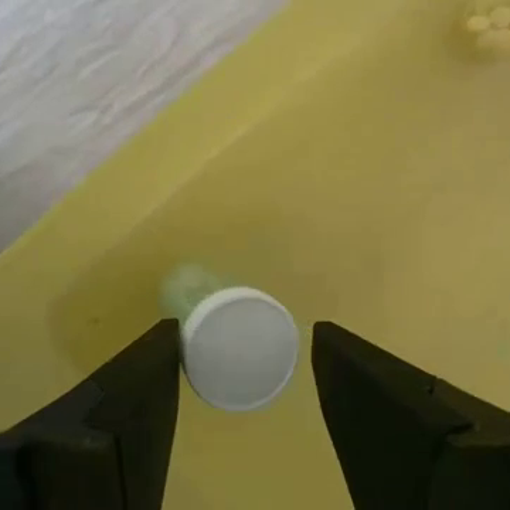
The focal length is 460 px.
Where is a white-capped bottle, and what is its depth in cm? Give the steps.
Pixel: (237, 347)
Opposite edges: (201, 396), (244, 286)
Apparent size = √((244 - 201)² + (396 - 286)²) = 118 px
Actual size ≈ 2.5 cm
Depth = focal length × actual size / apparent size = 460 × 2.5 / 118 = 9.7 cm
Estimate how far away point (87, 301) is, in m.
0.157
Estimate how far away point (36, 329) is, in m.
0.158
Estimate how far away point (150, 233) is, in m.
0.155
